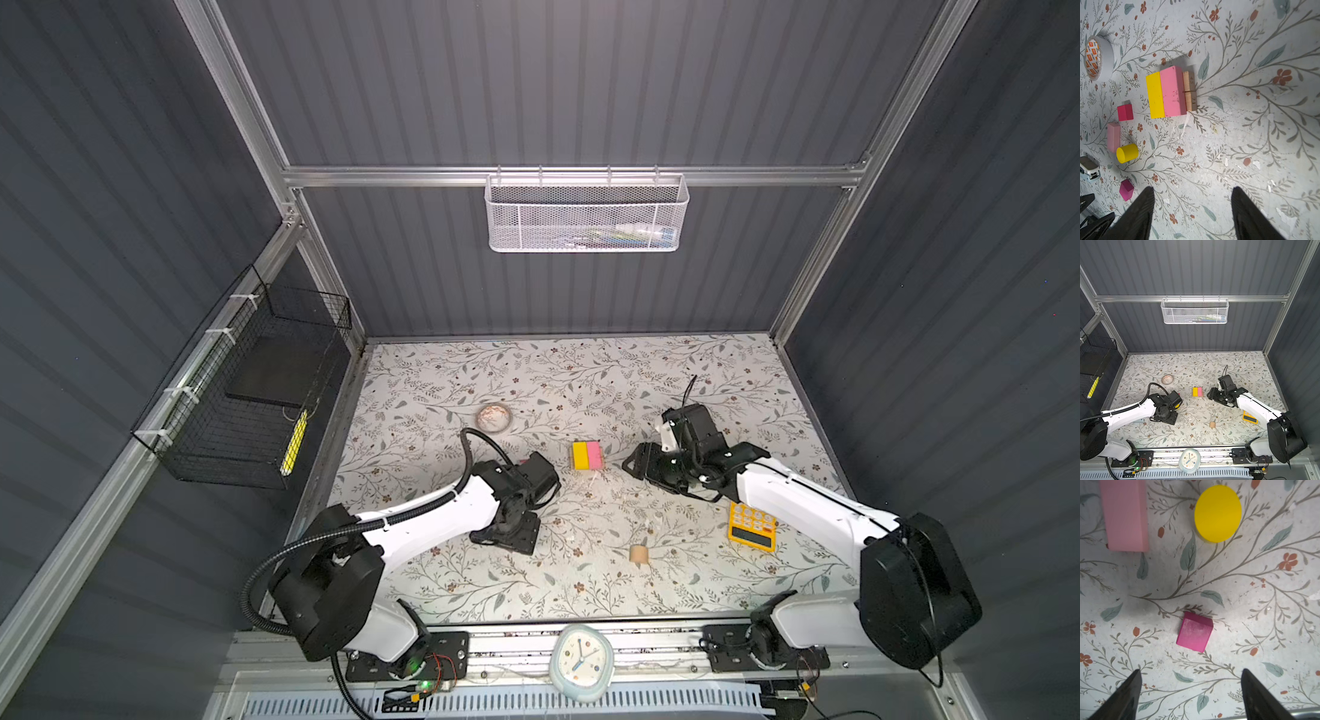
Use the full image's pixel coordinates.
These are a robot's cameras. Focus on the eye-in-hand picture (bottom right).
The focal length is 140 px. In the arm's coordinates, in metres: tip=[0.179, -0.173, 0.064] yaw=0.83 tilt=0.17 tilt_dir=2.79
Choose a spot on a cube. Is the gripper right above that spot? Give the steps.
Cube: at (1195, 632)
Where the gripper would land: (1192, 641)
Gap right in the picture ≈ 0.003 m
Gap up in the picture ≈ 0.009 m
Picture right, in the arm's axes = (cos(yaw), sin(yaw)) = (cos(0.83), sin(0.83)) = (0.675, 0.738)
Picture up, in the arm's axes = (-sin(yaw), cos(yaw)) = (-0.738, 0.675)
Move = gap right * picture right + gap up * picture up = 0.003 * (0.675, 0.738) + 0.009 * (-0.738, 0.675) = (-0.005, 0.008) m
Target = tip + move = (0.179, -0.173) + (-0.005, 0.008) = (0.174, -0.165) m
Distance to move = sqrt((-0.005)^2 + 0.008^2) = 0.009 m
Lined up (within 0.02 m)? 0.009 < 0.02, so yes
